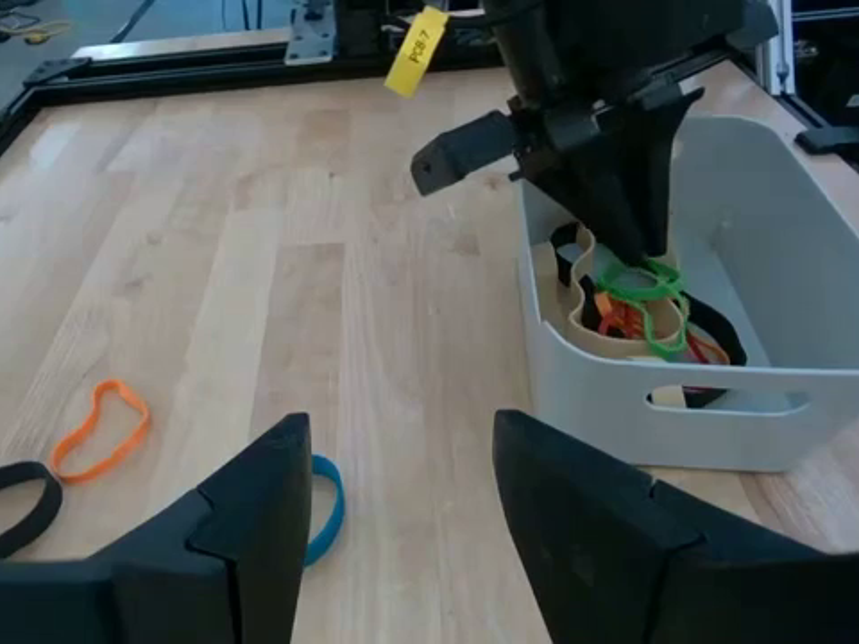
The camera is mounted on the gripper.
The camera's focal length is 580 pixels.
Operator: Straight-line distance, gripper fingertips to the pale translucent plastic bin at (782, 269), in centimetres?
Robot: About 29.3 centimeters straight-line.
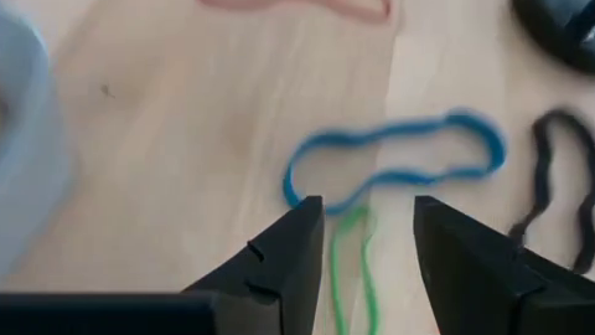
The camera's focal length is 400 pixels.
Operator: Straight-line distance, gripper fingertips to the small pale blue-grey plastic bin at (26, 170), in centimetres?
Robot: About 12.3 centimeters straight-line.
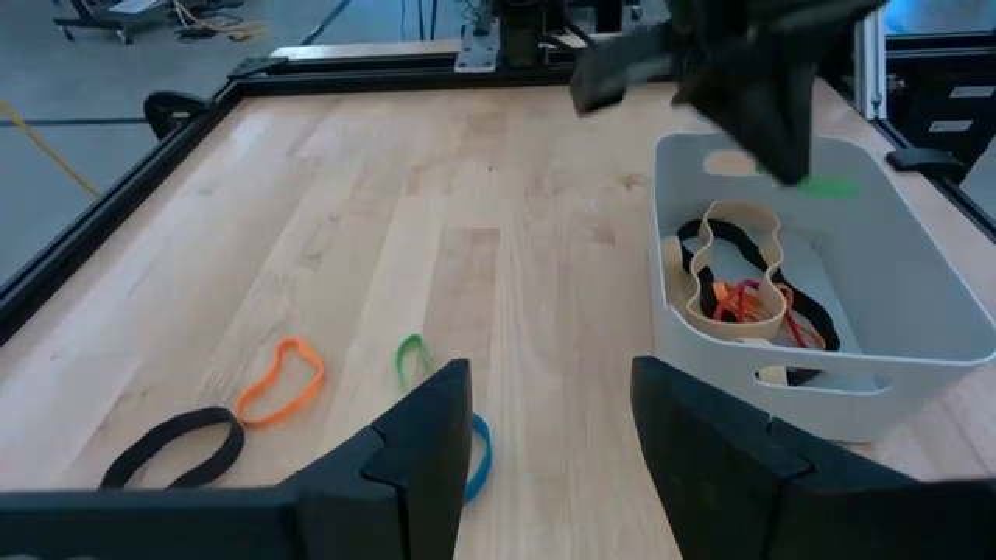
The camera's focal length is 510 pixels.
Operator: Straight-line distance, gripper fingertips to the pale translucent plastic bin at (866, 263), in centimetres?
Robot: About 29.6 centimeters straight-line.
